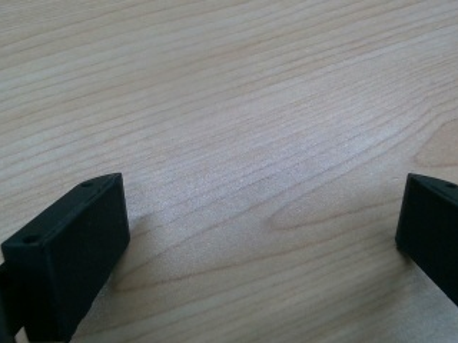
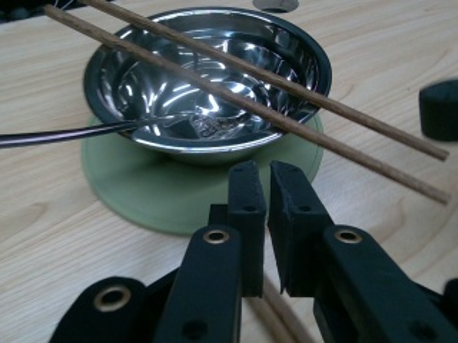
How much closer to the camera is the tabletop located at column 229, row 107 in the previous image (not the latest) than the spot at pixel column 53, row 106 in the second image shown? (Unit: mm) 110
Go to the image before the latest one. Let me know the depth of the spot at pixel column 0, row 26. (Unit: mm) 146
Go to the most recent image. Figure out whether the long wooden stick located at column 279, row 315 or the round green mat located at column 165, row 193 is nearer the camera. long wooden stick
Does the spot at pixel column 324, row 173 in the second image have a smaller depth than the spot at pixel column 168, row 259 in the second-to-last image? no
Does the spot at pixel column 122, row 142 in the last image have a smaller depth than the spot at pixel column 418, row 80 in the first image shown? no
